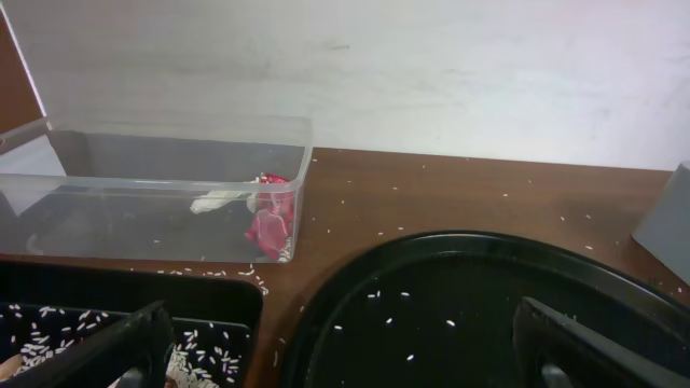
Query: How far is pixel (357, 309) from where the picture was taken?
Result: 311 millimetres
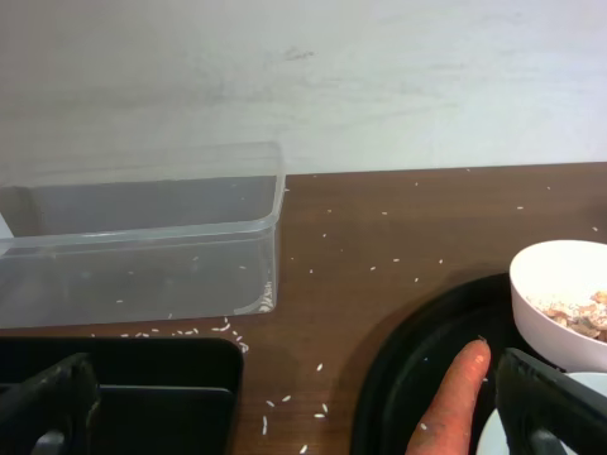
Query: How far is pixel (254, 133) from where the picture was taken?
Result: 606 millimetres
